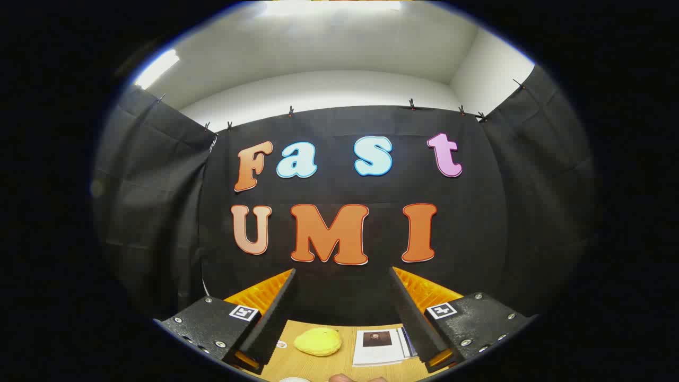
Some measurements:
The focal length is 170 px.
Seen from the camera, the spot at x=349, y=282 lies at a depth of 0.731 m.
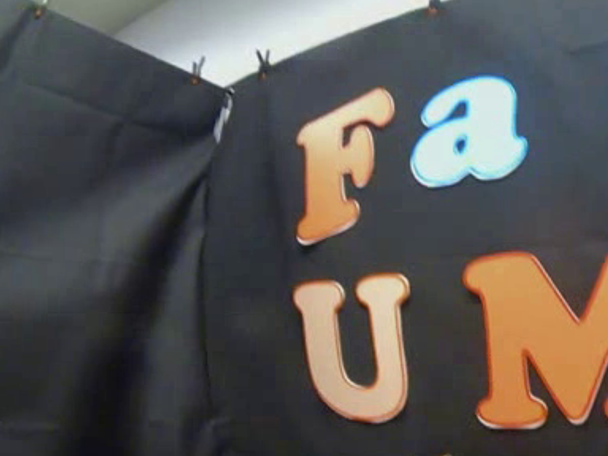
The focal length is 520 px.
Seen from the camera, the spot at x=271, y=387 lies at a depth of 1.166 m.
